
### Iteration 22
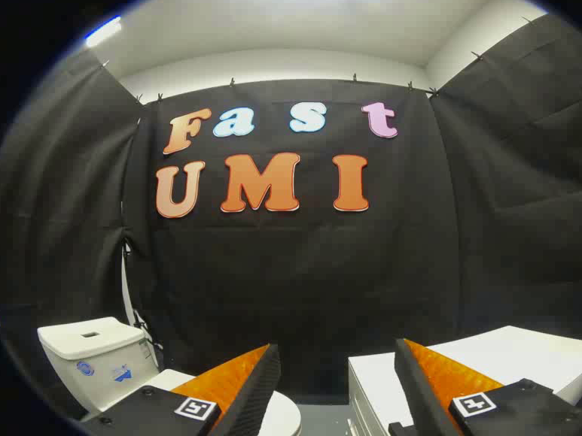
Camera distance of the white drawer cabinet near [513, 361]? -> 25.5 centimetres
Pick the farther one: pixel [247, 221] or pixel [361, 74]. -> pixel [361, 74]
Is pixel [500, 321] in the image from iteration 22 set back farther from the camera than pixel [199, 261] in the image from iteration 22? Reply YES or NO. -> NO

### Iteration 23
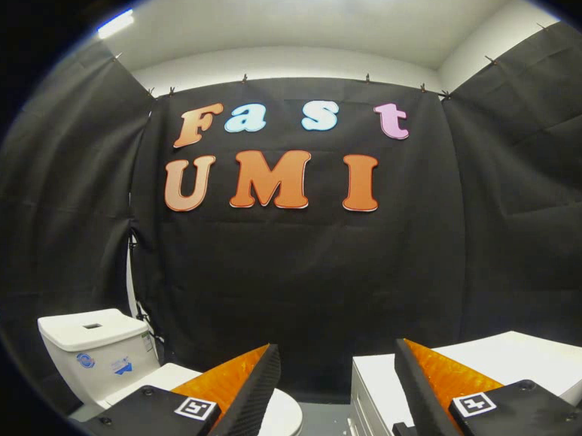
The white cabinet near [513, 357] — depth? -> 28.6 centimetres

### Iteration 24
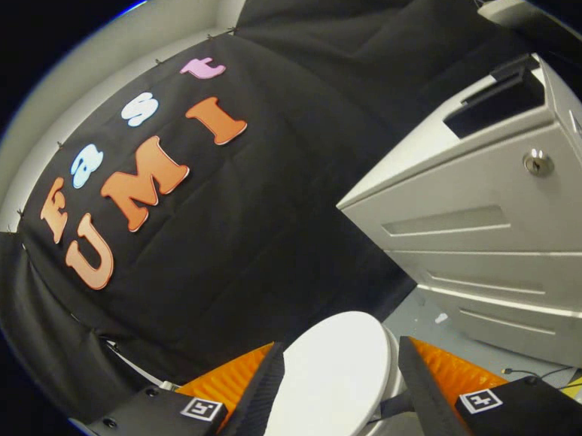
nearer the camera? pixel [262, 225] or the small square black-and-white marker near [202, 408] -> the small square black-and-white marker near [202, 408]
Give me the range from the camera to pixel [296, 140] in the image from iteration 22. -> 121.3 centimetres
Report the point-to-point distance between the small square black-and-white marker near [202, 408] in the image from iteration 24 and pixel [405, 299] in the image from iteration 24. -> 117.5 centimetres

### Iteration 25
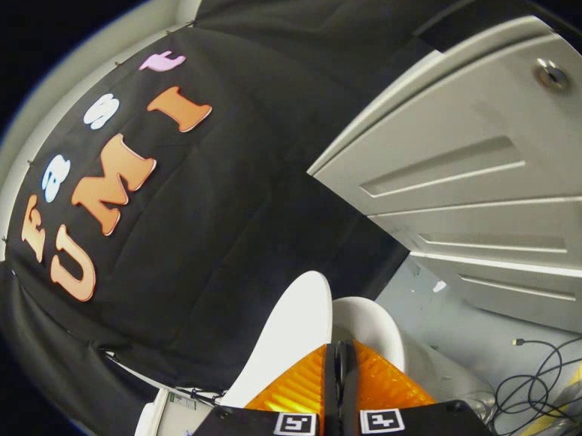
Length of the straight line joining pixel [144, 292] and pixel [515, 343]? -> 130.2 centimetres
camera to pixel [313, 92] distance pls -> 94.1 centimetres
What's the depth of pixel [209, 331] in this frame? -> 94.5 centimetres

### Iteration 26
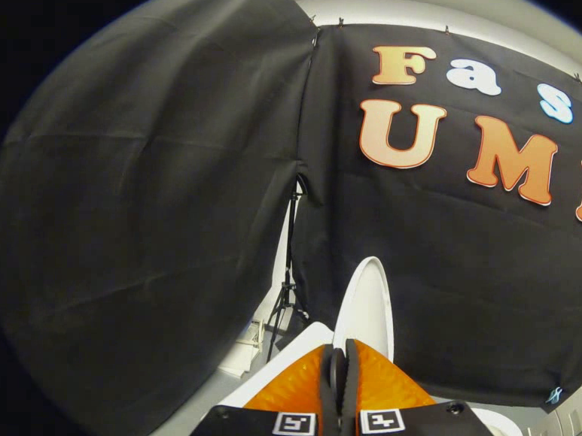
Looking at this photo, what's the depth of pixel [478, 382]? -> 65.7 centimetres
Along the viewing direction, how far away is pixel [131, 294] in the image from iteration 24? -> 91.8 centimetres
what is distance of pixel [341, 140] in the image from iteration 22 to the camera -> 118.9 centimetres
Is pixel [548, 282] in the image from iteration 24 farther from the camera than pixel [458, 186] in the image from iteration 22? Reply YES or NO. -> NO
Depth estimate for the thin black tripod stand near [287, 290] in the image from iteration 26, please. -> 120.8 centimetres
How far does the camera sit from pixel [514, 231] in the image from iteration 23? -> 70.3 centimetres
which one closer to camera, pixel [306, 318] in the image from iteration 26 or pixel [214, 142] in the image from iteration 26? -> pixel [214, 142] in the image from iteration 26
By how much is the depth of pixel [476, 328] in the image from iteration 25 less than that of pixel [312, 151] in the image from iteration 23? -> 69.0 centimetres
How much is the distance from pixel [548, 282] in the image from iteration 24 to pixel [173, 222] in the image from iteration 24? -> 111.6 centimetres
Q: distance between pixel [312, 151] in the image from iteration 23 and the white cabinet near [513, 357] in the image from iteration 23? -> 121.7 centimetres
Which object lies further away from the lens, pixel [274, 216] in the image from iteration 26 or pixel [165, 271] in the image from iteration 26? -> pixel [274, 216] in the image from iteration 26
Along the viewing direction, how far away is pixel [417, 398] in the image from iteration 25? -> 6.2 centimetres
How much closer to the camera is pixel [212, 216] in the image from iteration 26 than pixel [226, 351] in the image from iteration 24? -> 27.4 centimetres
